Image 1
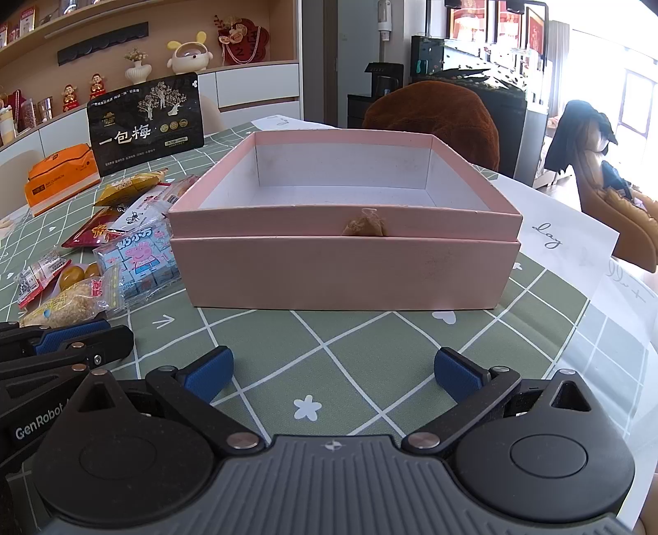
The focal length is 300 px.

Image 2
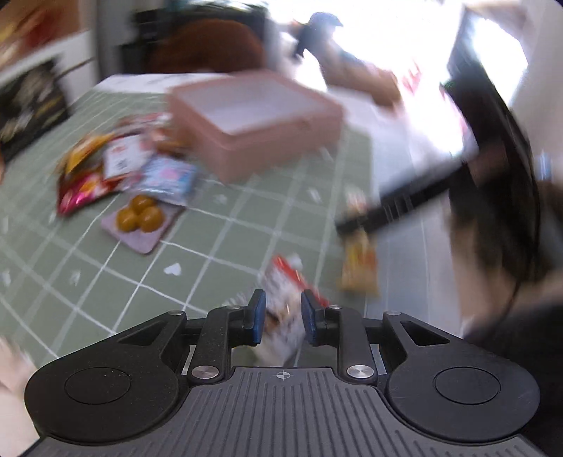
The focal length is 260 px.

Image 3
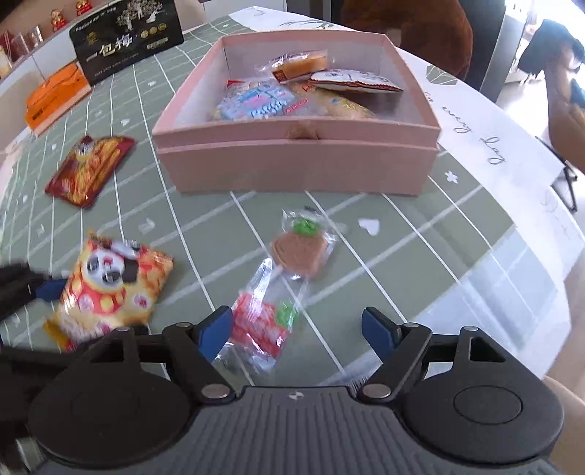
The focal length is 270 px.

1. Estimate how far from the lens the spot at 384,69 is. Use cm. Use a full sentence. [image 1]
The distance between the lens and the spot at 384,69 is 194.3cm.
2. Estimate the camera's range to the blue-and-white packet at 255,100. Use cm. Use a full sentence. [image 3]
The blue-and-white packet at 255,100 has a depth from the camera of 23.1cm.
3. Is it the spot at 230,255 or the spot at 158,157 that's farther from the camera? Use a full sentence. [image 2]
Seen from the camera, of the spot at 230,255 and the spot at 158,157 the further one is the spot at 158,157.
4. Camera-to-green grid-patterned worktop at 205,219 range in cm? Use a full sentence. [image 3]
From the lens, the green grid-patterned worktop at 205,219 is about 20.3cm away.
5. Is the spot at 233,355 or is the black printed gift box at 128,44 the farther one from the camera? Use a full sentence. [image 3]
Between the black printed gift box at 128,44 and the spot at 233,355, the one that lies farther from the camera is the black printed gift box at 128,44.
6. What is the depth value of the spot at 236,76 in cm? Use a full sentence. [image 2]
The distance from the camera to the spot at 236,76 is 39.6cm.
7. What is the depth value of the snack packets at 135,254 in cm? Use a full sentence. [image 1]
The snack packets at 135,254 appear at a camera distance of 20.0cm.
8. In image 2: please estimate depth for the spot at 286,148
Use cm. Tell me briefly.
The camera depth at the spot at 286,148 is 31.4cm.
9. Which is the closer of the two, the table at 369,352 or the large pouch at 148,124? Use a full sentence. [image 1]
Weighing the table at 369,352 against the large pouch at 148,124 for camera distance, the nearer is the table.
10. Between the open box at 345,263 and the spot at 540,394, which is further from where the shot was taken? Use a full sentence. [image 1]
Checking the spot at 540,394 against the open box at 345,263, the farther from the camera turns out to be the open box at 345,263.
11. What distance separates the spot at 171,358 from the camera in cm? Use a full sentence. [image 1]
In camera coordinates, the spot at 171,358 has a depth of 15.2cm.
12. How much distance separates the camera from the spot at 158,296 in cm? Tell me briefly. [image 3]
The spot at 158,296 sits 17.5cm from the camera.
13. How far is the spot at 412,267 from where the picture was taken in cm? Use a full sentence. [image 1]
The distance from the camera to the spot at 412,267 is 16.2cm.
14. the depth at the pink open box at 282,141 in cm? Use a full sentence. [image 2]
The distance from the camera to the pink open box at 282,141 is 30.0cm.
